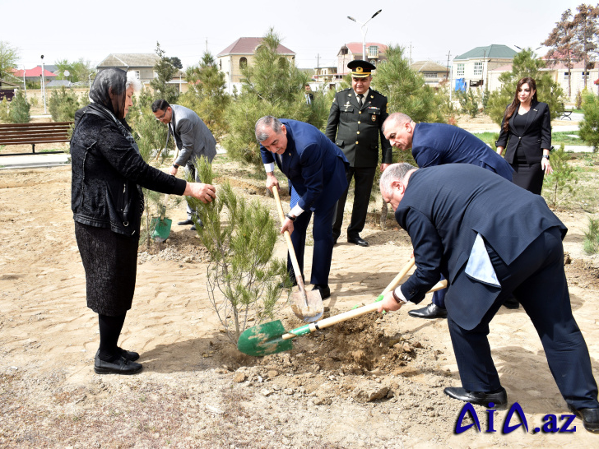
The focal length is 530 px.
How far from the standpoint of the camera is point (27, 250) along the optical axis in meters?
5.92

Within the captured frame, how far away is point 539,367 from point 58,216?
6374mm

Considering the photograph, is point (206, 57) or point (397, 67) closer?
point (397, 67)

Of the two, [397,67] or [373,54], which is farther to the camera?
[373,54]

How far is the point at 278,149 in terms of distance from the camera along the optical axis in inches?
163

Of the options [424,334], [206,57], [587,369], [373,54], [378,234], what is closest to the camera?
[587,369]

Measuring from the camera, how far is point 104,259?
10.2ft

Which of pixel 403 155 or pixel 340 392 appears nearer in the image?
pixel 340 392

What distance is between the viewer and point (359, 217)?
20.8 feet

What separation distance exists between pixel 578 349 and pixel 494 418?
1.99 ft

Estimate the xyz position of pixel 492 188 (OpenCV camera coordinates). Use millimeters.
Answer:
(994, -185, 2707)

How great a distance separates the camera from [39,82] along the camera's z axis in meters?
64.8

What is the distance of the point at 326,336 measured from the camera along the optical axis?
4.01 meters

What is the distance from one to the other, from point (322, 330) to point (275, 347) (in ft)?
2.19

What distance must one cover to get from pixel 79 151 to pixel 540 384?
314 centimetres

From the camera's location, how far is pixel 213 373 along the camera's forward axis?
3.40 m

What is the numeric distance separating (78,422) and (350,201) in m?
6.70

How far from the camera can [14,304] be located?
4457mm

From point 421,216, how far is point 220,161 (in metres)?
10.9

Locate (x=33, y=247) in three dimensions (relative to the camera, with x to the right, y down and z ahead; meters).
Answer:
(-3.04, 0.27, 6.00)

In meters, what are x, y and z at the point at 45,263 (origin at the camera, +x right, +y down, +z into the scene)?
(-2.68, 0.41, 5.55)

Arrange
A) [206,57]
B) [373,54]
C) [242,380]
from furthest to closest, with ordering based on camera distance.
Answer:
[373,54] > [206,57] > [242,380]

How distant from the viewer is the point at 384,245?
21.2 feet
